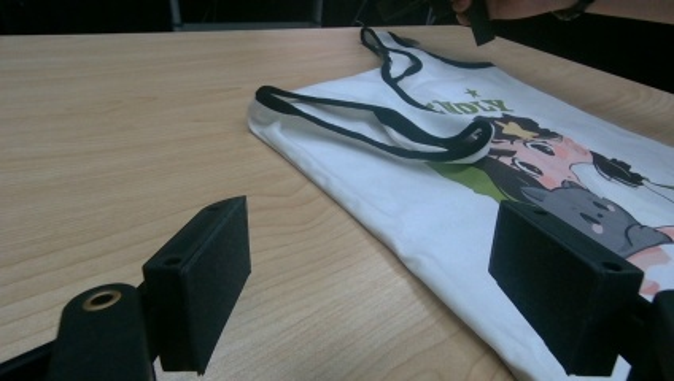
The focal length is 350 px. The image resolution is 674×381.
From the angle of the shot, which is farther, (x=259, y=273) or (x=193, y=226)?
(x=259, y=273)

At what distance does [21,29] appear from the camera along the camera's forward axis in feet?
3.827

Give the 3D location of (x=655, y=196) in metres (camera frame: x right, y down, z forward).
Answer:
(0.231, 0.004, 0.248)

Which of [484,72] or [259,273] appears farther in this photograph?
[484,72]

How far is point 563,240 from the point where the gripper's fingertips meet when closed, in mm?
56

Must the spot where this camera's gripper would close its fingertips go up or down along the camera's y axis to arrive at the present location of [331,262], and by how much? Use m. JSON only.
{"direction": "down", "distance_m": 0.027}

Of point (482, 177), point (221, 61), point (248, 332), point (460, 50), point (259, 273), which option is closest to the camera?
point (248, 332)

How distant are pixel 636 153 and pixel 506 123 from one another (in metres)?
0.110

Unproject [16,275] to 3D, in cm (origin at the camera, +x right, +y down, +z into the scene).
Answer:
(-13.0, 3.4, 13.9)

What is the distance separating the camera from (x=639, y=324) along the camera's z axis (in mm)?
62

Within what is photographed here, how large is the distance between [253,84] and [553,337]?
31.4 cm

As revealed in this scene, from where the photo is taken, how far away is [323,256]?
0.549 feet

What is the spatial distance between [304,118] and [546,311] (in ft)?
0.657

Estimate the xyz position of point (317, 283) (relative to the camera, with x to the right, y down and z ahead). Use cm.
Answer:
(-0.9, 4.1, 15.4)

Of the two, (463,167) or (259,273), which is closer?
(259,273)

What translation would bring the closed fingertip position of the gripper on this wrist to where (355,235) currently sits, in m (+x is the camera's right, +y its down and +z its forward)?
(0.000, 0.016, 0.068)

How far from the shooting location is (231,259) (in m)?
0.086

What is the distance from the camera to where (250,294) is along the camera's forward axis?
145 millimetres

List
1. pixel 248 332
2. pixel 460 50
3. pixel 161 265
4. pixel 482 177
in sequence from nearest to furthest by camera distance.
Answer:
pixel 161 265 < pixel 248 332 < pixel 482 177 < pixel 460 50

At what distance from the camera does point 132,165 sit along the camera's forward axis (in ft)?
0.674

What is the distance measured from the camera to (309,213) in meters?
0.191

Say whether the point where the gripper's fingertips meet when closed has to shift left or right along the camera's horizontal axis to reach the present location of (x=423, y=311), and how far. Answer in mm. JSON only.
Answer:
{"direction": "right", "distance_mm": 28}

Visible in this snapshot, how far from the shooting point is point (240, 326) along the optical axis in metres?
0.133

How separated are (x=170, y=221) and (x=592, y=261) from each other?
17.1cm

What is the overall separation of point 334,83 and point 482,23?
25.1cm

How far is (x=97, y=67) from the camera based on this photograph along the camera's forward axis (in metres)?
0.318

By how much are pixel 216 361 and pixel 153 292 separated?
73 mm
